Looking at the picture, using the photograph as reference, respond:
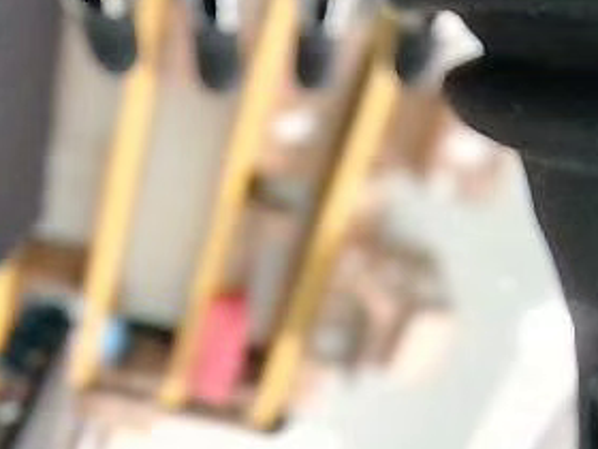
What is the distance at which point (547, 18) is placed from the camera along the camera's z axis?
0.067 meters

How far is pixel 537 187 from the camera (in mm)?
85

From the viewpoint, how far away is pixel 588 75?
0.067 metres

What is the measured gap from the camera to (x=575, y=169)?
0.235 feet
